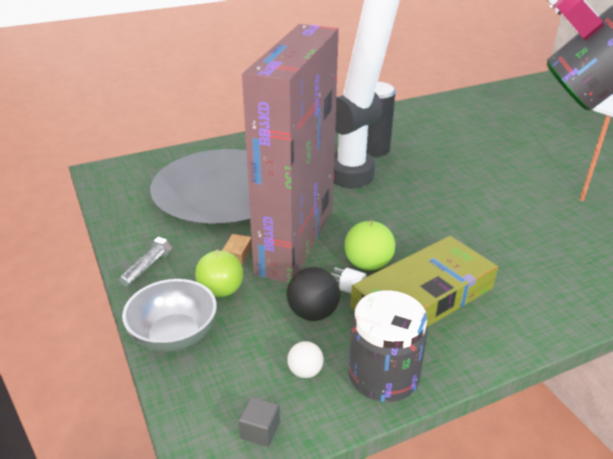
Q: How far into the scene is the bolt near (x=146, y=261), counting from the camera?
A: approximately 82.5 centimeters
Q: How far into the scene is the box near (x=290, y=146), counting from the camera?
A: approximately 69.5 centimeters
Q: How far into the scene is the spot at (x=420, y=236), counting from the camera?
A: approximately 90.4 centimeters
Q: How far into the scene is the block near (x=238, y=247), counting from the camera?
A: approximately 85.0 centimeters
